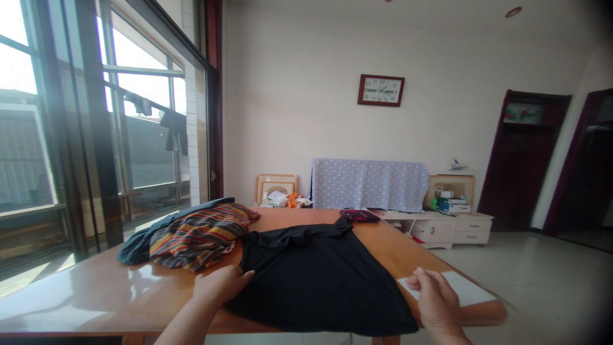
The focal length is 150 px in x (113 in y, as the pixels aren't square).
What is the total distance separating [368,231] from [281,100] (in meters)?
1.828

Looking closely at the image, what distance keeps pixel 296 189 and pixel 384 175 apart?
3.394 ft

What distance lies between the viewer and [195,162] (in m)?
1.566

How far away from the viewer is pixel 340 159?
1.623 metres

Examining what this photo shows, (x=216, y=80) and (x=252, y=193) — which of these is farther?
(x=252, y=193)

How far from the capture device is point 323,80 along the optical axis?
5.355 ft

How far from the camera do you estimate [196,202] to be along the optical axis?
1.682 metres

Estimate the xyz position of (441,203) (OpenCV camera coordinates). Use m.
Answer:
(1.697, 0.444, 1.938)

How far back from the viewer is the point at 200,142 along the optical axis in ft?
4.856

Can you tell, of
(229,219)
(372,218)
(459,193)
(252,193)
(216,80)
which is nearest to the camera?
(229,219)

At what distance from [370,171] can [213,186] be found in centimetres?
169.4

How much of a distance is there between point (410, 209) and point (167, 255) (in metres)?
2.125

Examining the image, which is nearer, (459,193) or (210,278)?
(210,278)

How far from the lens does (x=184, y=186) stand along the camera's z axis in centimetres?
342.1

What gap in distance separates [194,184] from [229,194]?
17.09 inches

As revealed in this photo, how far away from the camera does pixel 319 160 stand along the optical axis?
159.7 centimetres

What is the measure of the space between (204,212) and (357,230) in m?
0.720

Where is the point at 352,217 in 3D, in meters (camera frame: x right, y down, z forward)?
(0.255, 0.308, 0.880)

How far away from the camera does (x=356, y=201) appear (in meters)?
1.749

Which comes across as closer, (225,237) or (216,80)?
(225,237)

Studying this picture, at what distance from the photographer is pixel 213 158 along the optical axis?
1529 mm

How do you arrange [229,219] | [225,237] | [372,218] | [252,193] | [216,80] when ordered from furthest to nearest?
1. [252,193]
2. [216,80]
3. [372,218]
4. [229,219]
5. [225,237]

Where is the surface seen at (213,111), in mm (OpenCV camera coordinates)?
(-887, -814, 1435)
